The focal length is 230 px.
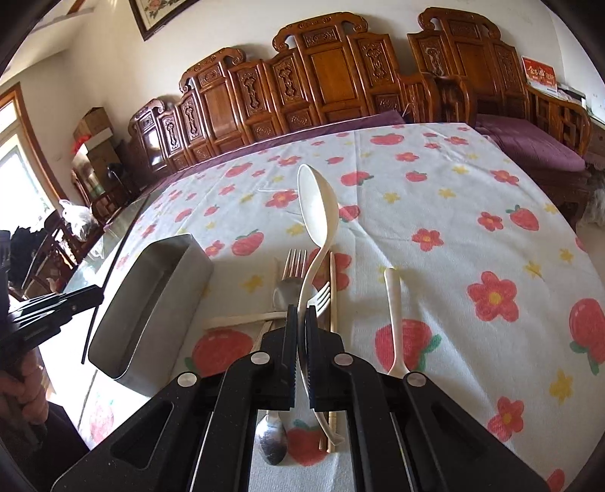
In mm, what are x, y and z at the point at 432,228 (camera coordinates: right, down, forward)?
(148, -21, 237)

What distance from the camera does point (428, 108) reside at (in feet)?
1.79

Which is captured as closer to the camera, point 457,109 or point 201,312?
point 201,312

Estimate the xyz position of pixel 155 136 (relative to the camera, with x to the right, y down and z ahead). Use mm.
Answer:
(-1130, -858, 1409)

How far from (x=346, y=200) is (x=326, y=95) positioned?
1.02 metres

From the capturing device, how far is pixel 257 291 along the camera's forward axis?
249 millimetres

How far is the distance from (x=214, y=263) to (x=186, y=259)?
0.06 m

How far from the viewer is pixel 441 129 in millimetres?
448

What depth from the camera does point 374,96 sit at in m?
0.98

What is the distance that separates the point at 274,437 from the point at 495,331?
0.19 meters

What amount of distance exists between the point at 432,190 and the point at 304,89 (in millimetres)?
1086

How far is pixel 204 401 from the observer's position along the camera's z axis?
0.198 feet

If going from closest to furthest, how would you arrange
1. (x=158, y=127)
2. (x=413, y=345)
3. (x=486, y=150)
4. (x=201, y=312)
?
(x=413, y=345) < (x=201, y=312) < (x=486, y=150) < (x=158, y=127)

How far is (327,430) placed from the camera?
0.12m

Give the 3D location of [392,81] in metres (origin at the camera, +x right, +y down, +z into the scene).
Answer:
(0.454, -0.836, 0.903)

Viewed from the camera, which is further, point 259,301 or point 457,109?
point 457,109

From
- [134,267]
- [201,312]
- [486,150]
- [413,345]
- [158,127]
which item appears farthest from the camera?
[158,127]

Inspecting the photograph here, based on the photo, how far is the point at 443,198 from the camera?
0.27m

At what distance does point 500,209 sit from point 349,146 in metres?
0.35

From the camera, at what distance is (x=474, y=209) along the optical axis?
23.6cm

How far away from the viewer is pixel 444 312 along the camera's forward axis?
0.17m

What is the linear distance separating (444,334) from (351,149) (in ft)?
1.36

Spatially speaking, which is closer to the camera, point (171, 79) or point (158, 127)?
point (171, 79)
